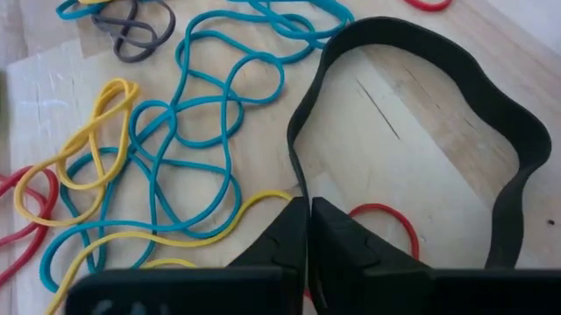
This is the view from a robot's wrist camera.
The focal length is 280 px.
distance from camera to pixel (232, 56)?
Answer:
Roughly 14.7 centimeters
Can you tell how far pixel (496, 167) is from the camera?
Answer:
Roughly 11.0 centimeters
In terms of distance to the camera, which is greater: pixel (6, 215) or pixel (339, 227)?
Answer:
Pixel (6, 215)
